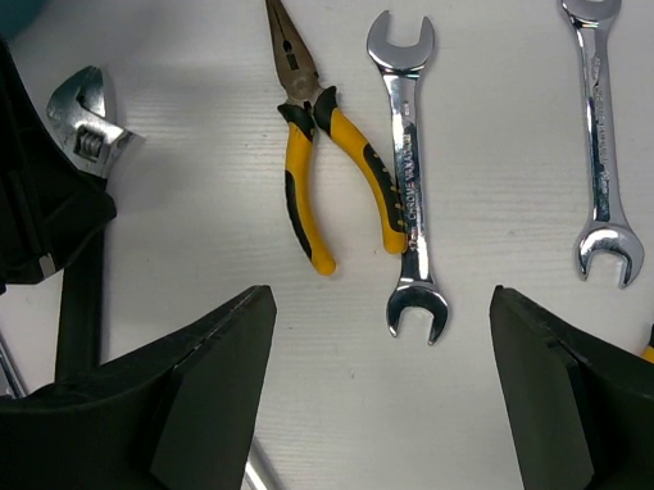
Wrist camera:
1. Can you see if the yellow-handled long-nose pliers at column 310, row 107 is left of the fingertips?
Yes
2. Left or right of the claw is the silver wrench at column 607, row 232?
Looks like right.
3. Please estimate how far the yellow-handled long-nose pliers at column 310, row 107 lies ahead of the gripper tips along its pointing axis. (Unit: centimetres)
14.8 cm forward.
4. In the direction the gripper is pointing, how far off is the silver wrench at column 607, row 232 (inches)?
About 3.6 in along the axis.
